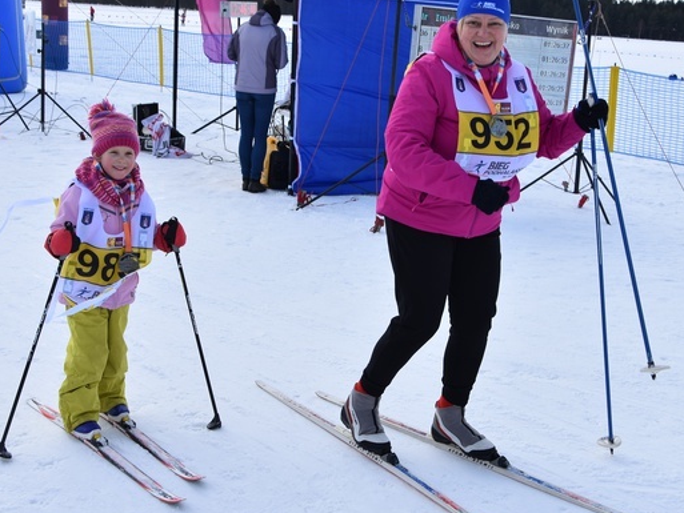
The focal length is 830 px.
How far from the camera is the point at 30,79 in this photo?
17.0 metres

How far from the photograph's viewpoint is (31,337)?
4.28m

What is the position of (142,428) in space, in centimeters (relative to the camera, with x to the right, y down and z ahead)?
(-79, 68, 331)

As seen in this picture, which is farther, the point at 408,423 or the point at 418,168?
the point at 408,423

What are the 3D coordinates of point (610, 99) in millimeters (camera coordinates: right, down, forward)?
(3828, -2247, 11651)

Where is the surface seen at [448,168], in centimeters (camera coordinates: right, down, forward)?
(34, -28, 258)

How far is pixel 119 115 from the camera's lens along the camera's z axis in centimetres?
308

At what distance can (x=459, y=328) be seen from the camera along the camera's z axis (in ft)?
9.90

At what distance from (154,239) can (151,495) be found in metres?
0.93

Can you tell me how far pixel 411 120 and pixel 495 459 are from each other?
4.32 ft

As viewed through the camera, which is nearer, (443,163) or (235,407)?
(443,163)

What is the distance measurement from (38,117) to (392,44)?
608 centimetres

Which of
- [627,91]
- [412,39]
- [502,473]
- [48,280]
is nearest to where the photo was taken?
[502,473]

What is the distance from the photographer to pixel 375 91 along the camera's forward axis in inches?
330

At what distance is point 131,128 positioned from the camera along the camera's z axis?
3084 mm

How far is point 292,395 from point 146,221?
1.10 m

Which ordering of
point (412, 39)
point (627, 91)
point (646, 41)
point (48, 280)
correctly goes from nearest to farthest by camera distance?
point (48, 280), point (412, 39), point (627, 91), point (646, 41)

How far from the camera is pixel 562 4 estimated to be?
1111 inches

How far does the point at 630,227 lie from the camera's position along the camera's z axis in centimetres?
739

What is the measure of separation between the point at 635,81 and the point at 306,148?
10.1m

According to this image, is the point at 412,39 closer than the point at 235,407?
No

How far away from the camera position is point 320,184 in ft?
27.5

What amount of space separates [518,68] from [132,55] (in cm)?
1765
